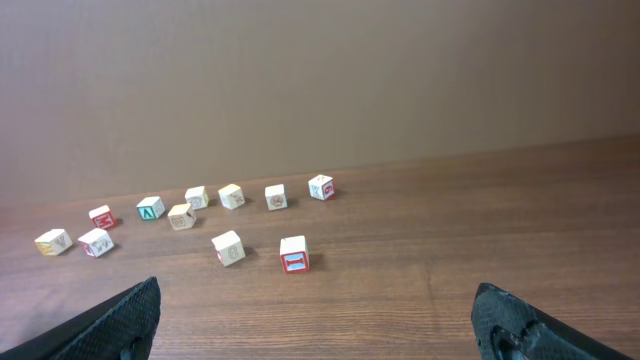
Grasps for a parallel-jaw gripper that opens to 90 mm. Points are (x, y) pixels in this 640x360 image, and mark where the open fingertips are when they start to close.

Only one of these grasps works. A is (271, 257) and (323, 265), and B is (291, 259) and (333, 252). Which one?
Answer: A

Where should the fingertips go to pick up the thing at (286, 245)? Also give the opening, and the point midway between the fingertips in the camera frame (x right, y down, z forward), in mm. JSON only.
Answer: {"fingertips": [[275, 262], [317, 256]], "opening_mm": 52, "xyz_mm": [-24, 98, 392]}

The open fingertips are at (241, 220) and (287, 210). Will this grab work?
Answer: No

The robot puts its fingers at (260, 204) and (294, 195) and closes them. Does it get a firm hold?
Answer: Yes

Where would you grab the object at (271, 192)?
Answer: [[262, 204], [292, 199]]

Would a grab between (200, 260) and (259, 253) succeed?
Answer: Yes

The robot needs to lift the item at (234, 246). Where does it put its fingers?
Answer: [[211, 262], [249, 245]]

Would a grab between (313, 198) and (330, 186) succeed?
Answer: Yes

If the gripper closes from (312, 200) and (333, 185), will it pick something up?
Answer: Yes

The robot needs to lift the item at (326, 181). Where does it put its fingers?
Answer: [[297, 194], [347, 190]]

